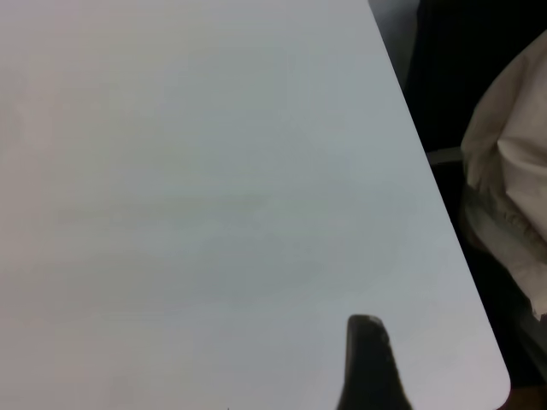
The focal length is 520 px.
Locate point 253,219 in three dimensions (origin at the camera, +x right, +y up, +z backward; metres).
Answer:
(-0.015, -0.010, -0.514)

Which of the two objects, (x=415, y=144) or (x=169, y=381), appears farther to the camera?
(x=415, y=144)

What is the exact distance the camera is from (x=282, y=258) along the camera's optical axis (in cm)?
49.3

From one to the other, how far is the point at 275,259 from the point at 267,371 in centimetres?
10.5

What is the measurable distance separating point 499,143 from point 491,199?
0.282ft

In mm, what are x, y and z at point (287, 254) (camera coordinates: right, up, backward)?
(18, -44, -496)

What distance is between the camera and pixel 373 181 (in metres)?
0.549

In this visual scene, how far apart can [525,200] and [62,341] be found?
56.7cm

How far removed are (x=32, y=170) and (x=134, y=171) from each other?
0.101 meters

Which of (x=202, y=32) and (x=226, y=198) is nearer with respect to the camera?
(x=226, y=198)

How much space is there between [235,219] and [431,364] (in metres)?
0.220

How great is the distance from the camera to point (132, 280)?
0.471 meters

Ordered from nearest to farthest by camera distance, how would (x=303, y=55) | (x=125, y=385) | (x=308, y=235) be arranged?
(x=125, y=385) → (x=308, y=235) → (x=303, y=55)

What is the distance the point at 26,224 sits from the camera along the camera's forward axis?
0.495 meters

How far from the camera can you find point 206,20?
66.8 cm

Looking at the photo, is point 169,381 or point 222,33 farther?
point 222,33

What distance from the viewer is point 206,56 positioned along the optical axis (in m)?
0.633

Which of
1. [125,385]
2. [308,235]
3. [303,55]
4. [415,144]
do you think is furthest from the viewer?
[303,55]

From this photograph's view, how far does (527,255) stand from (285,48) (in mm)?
418

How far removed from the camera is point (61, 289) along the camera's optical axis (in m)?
0.463

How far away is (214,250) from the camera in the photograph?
1.616ft

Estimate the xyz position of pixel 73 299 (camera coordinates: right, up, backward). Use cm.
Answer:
(-17.1, -7.9, -45.8)

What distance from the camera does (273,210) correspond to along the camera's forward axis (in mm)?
521
